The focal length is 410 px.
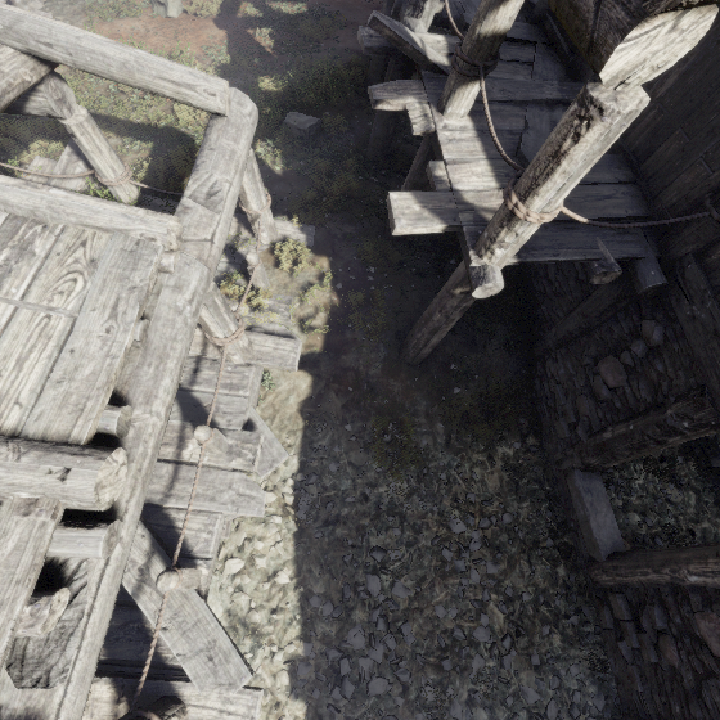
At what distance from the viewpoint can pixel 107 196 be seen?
23.8ft

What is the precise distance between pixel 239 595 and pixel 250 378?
305 cm

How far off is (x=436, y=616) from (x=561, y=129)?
6.34 meters

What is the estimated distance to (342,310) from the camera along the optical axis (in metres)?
6.78

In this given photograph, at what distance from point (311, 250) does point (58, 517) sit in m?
5.64

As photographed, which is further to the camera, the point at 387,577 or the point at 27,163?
the point at 27,163

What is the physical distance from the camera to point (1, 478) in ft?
8.22

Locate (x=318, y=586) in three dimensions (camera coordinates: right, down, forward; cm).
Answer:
(-62, 330, 610)

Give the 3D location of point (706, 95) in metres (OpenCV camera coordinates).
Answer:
(3.53, -2.71, 4.23)

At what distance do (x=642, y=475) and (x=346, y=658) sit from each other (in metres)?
5.75

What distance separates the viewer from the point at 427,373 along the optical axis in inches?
274

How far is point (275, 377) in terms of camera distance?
6.72 metres

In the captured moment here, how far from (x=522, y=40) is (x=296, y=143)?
457 centimetres

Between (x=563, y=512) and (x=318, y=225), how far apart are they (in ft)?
21.6

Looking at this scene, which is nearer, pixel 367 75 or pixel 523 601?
pixel 523 601

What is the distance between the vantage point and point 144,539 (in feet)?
15.6

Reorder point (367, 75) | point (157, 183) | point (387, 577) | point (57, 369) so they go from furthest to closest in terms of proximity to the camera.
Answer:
1. point (367, 75)
2. point (157, 183)
3. point (387, 577)
4. point (57, 369)

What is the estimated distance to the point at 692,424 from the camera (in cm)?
449

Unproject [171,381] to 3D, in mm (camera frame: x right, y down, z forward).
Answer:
(-1690, 184, 3634)

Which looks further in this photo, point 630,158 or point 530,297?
point 530,297

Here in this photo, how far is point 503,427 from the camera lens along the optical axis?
23.7 ft

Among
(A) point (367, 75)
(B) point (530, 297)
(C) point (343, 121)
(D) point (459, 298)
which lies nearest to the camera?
(D) point (459, 298)

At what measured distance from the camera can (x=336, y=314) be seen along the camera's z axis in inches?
270
